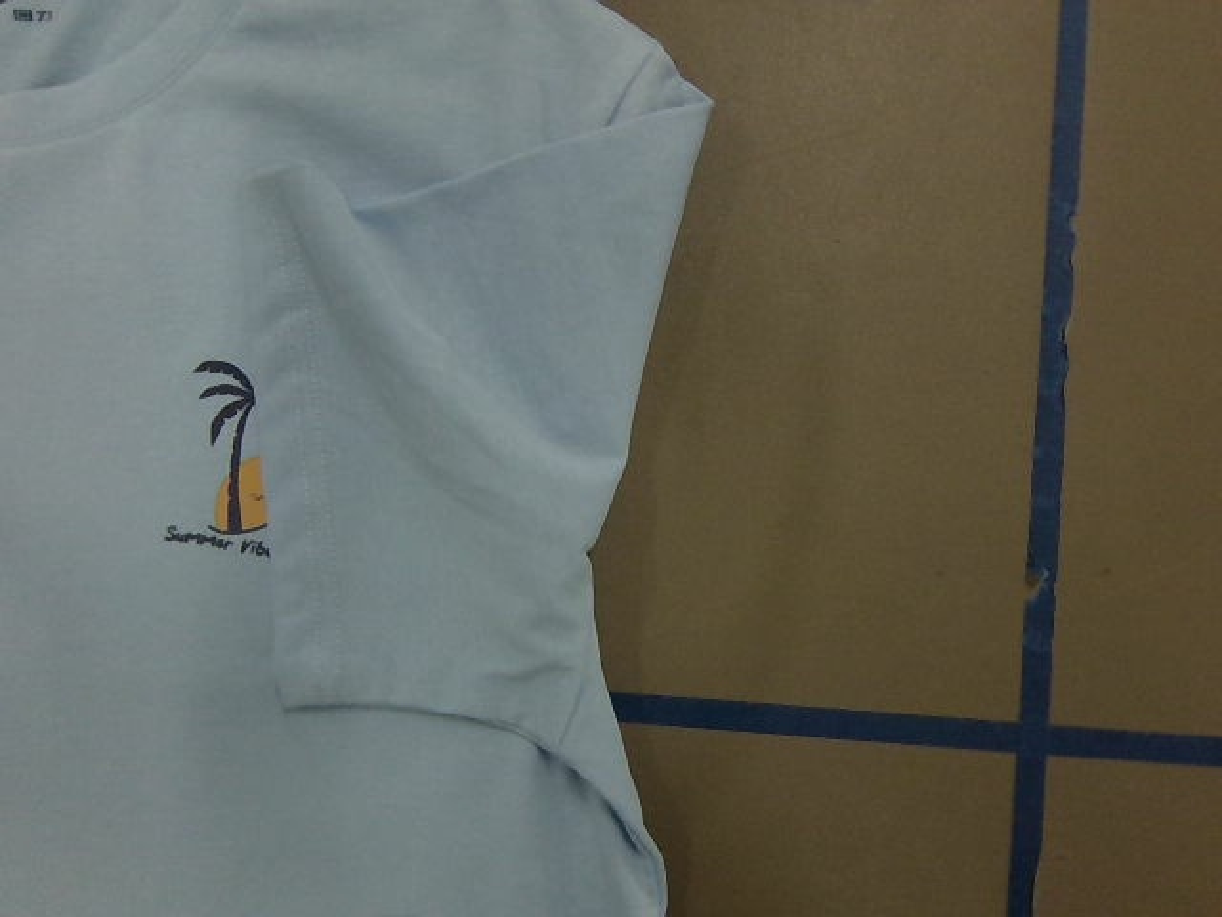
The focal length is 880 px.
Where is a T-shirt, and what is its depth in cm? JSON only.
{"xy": [337, 253], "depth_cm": 30.5}
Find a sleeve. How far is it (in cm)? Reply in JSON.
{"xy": [455, 325], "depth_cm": 30.3}
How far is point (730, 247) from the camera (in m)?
0.303
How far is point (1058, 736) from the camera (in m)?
0.290
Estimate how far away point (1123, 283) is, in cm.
29.8
